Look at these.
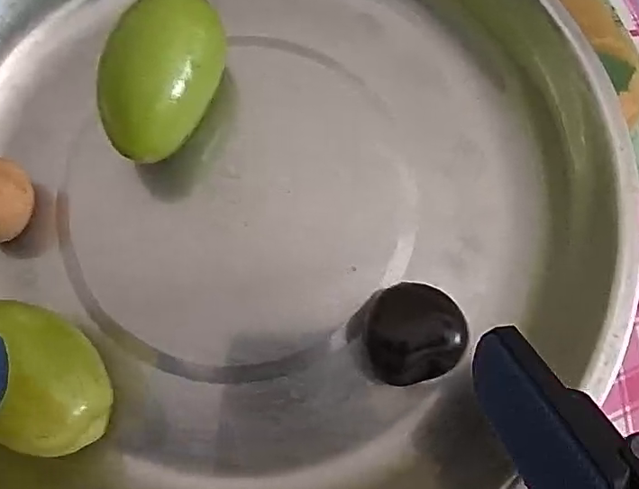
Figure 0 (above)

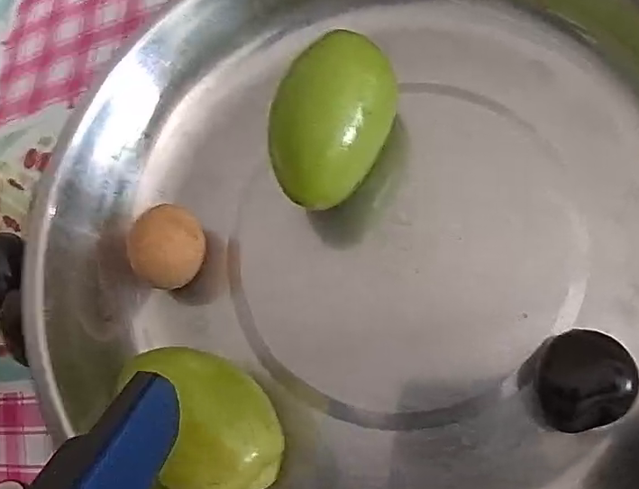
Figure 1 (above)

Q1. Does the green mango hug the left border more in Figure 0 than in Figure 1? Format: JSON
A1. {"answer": "yes"}

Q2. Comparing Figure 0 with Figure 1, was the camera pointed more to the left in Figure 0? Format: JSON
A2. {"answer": "no"}

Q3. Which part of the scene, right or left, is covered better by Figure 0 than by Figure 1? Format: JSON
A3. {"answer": "right"}

